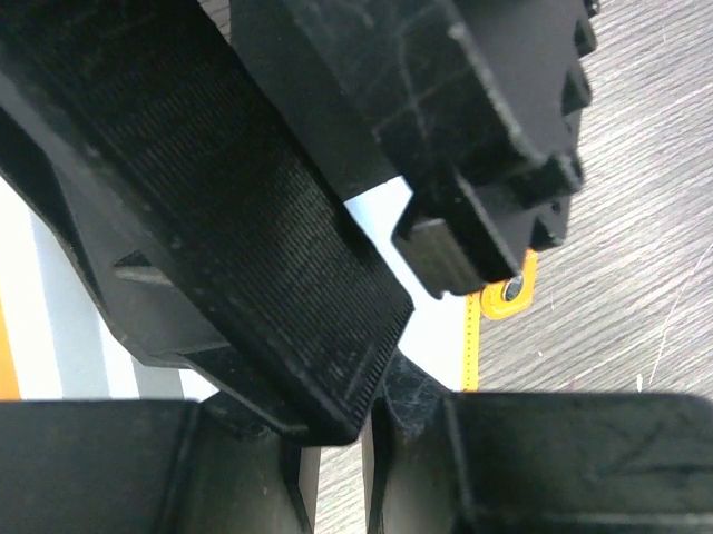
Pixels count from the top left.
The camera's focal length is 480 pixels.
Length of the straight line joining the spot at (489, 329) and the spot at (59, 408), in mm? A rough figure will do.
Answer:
The spot at (489, 329) and the spot at (59, 408) sit about 166 millimeters from each other.
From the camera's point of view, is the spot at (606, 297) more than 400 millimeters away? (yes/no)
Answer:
No.
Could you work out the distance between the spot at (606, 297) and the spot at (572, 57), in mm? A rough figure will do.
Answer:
The direct distance between the spot at (606, 297) and the spot at (572, 57) works out to 161 millimeters.
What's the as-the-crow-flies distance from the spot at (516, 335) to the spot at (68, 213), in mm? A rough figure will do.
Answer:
From the spot at (516, 335) to the spot at (68, 213) it is 158 millimeters.
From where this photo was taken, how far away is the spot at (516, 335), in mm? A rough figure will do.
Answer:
The spot at (516, 335) lies at roughly 186 millimeters from the camera.
